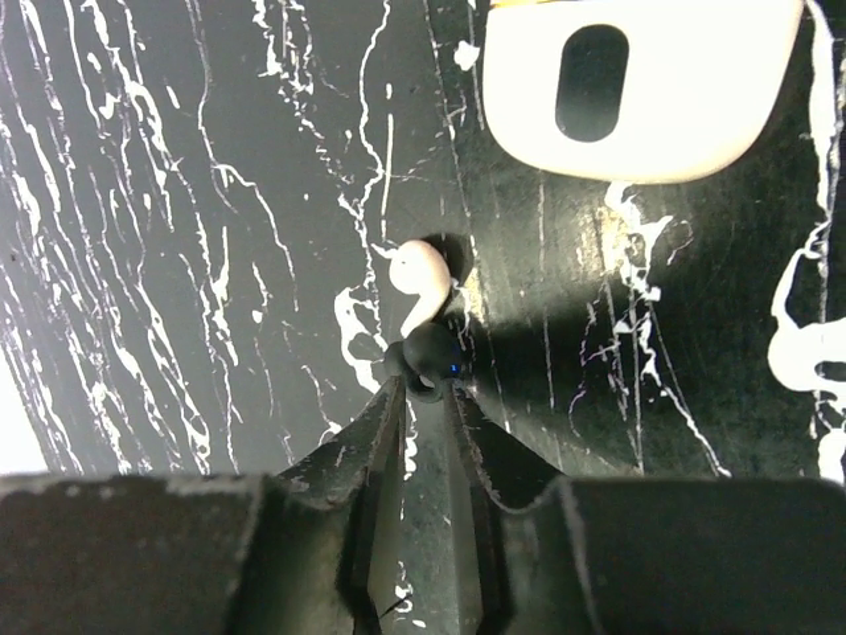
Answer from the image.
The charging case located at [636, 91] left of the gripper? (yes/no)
no

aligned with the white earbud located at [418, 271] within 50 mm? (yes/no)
yes

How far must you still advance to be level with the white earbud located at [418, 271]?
21 mm more.

